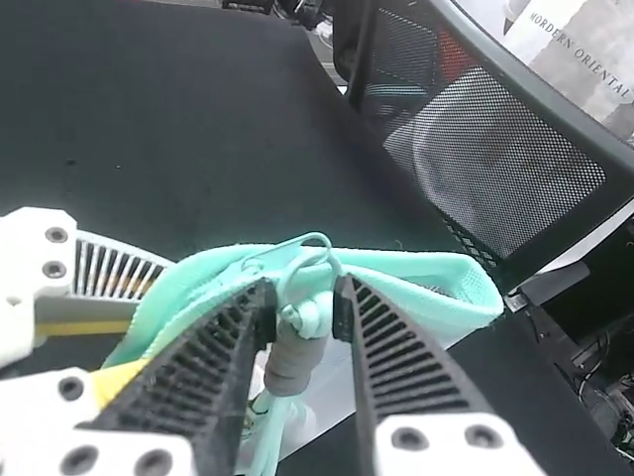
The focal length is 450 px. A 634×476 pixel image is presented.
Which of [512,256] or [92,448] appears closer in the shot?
[92,448]

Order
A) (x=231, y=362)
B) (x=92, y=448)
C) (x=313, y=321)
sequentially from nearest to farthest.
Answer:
(x=92, y=448), (x=231, y=362), (x=313, y=321)

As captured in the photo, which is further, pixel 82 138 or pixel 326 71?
pixel 326 71

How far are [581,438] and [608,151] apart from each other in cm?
29.4

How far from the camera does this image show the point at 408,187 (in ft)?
1.801

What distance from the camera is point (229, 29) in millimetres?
616

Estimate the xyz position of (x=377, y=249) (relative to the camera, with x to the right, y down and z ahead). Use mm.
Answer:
(69, 19, 466)

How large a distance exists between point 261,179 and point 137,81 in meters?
0.173

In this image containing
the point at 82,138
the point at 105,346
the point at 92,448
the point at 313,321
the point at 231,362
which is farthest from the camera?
the point at 82,138

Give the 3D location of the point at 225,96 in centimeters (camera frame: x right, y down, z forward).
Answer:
(-9.9, -15.6, 52.3)

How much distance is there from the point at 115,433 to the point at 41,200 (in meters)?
0.342

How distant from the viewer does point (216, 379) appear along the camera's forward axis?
0.298ft

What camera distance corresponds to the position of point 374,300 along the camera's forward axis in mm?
116

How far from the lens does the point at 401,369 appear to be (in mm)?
93

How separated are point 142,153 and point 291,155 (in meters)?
0.160

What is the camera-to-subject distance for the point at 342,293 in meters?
0.122

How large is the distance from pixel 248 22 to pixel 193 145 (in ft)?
0.937

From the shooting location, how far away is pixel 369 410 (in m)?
0.083

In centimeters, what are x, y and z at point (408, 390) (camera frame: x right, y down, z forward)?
(1.9, 3.1, 8.8)

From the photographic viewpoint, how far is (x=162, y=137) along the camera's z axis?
448 millimetres

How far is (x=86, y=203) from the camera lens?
37.1 cm

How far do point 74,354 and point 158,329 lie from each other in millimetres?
212

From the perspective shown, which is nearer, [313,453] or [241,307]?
[241,307]
